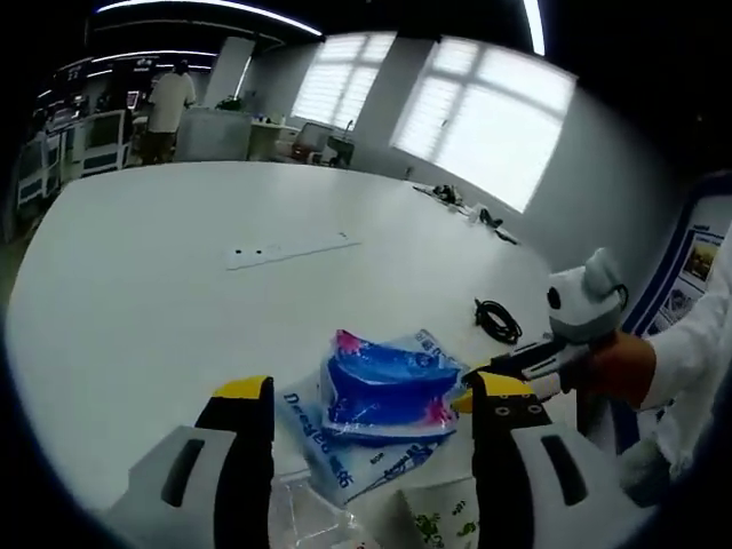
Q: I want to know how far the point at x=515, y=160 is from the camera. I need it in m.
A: 1.89 m.
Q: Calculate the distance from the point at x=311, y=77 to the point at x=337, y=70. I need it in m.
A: 0.66 m.
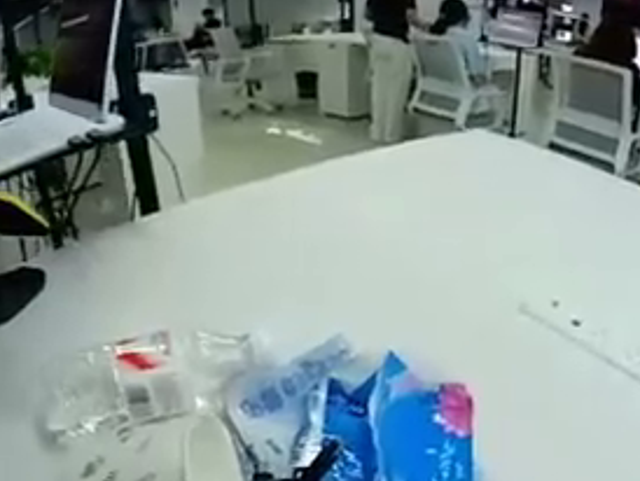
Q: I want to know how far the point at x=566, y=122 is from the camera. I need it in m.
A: 2.36 m.
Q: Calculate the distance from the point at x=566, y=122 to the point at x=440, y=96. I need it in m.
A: 0.82 m.
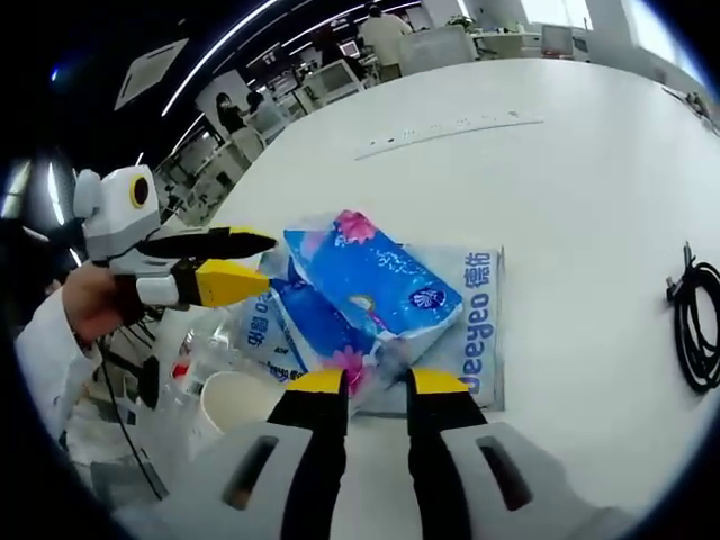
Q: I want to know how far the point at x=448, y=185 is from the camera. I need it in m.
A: 0.22 m.
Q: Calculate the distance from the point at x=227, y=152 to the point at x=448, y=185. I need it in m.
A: 4.23 m.
